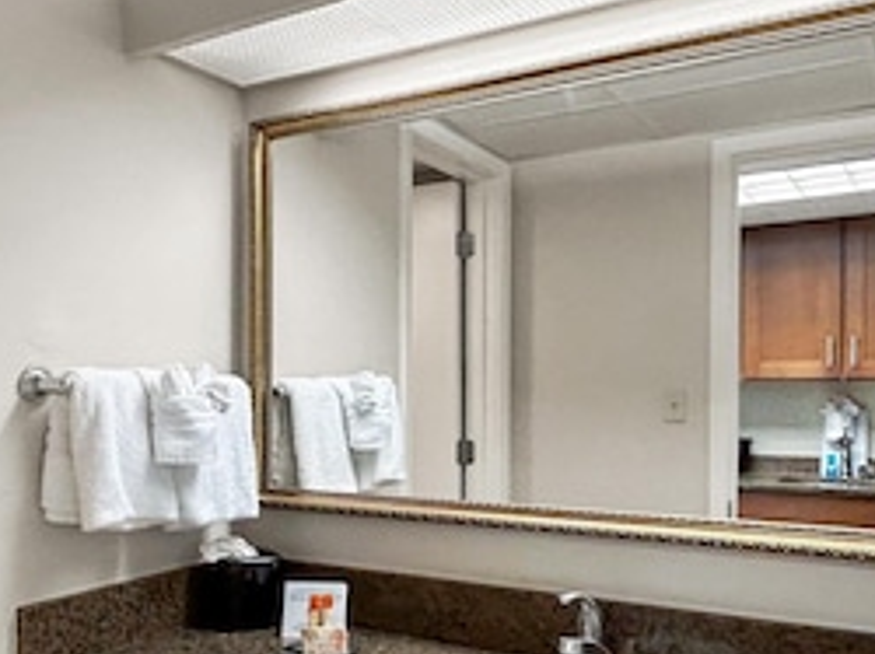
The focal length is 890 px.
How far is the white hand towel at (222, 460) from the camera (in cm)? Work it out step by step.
Edge pixels: (220, 372), (219, 523)
Real size: about 29.2 cm
Size in pixels = sqrt((220 - 219)^2 + (523 - 372)^2) = 151 px
Depth = focal length * real size / size in pixels = 890 * 29.2 / 151 = 172.1 cm
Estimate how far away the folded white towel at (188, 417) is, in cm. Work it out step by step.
Edge pixels: (184, 367), (184, 469)
Real size: about 18.5 cm
Size in pixels = 469 - 367 = 102 px
Depth = focal length * real size / size in pixels = 890 * 18.5 / 102 = 161.4 cm
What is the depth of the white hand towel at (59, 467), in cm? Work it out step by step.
Edge pixels: (52, 396), (64, 527)
Real size: about 22.9 cm
Size in pixels = sqrt((64 - 52)^2 + (527 - 396)^2) = 132 px
Depth = focal length * real size / size in pixels = 890 * 22.9 / 132 = 154.4 cm
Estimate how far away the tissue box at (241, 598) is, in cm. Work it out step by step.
Edge pixels: (186, 593), (282, 593)
Real size: about 19.0 cm
Size in pixels = 282 - 186 = 96 px
Depth = focal length * real size / size in pixels = 890 * 19.0 / 96 = 176.1 cm
